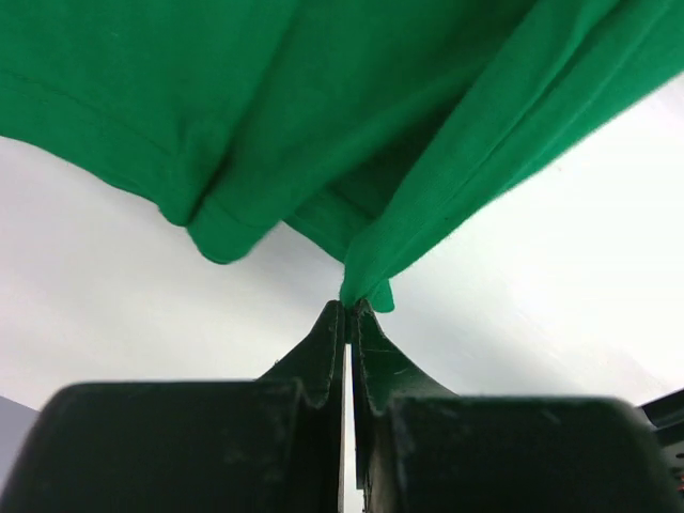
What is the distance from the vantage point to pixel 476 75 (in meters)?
0.138

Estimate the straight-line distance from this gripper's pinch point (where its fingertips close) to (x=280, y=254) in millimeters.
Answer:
61

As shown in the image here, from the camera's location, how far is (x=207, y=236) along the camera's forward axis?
177mm

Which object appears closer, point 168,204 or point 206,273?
point 168,204

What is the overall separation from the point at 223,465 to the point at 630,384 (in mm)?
269

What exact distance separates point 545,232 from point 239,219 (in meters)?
0.128

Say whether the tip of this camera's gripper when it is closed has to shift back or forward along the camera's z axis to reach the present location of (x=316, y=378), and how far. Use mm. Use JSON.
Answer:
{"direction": "back", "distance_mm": 70}

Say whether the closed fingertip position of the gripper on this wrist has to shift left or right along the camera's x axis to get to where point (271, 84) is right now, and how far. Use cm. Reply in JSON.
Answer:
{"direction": "left", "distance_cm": 2.8}

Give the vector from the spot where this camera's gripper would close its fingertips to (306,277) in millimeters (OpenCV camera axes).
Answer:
(-21, -9, 55)

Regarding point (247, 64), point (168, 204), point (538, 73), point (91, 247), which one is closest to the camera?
point (538, 73)

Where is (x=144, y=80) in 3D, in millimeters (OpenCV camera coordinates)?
(-75, -65, 152)

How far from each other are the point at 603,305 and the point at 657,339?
0.041 m

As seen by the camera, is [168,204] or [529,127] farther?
[168,204]

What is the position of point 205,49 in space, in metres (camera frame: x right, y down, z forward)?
(-0.049, -0.072, 0.143)

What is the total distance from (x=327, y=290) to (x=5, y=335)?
21.3cm

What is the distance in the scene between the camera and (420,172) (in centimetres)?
14.3

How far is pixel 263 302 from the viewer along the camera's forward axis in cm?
21.9

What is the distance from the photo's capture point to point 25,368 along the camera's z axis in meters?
0.281

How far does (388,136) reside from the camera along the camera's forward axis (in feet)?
0.501

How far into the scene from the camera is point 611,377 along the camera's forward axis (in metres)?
0.230

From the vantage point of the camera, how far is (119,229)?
197 millimetres

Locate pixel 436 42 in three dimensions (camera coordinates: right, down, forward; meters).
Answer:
(0.029, -0.070, 0.136)

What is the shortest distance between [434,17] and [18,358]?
1.044 ft

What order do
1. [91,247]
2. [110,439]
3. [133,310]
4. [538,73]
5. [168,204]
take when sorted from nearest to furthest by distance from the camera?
[110,439]
[538,73]
[168,204]
[91,247]
[133,310]

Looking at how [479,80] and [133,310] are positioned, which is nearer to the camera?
[479,80]

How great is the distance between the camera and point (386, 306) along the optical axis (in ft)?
0.670

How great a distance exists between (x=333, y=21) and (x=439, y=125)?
0.050 m
